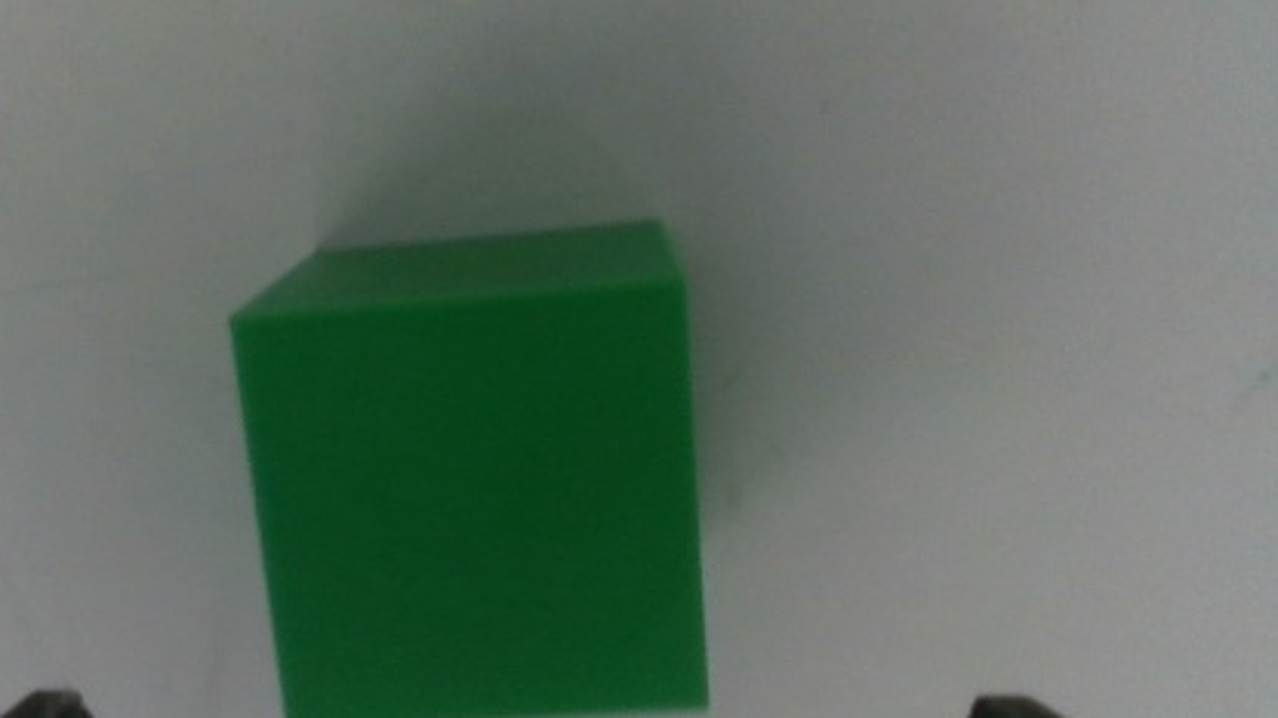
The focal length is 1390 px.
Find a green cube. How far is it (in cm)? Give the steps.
Pixel: (466, 365)
Endpoints: (256, 488), (690, 463)
Span in the image = sqrt((690 - 256)**2 + (488 - 463)**2) = 435 px
Actual span ~ 4.5 cm
Depth = focal length * actual span / span in the image = 1390 * 4.5 / 435 = 14.4 cm
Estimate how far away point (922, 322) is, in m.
0.189
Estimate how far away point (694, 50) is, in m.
0.182
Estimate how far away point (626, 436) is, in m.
0.142
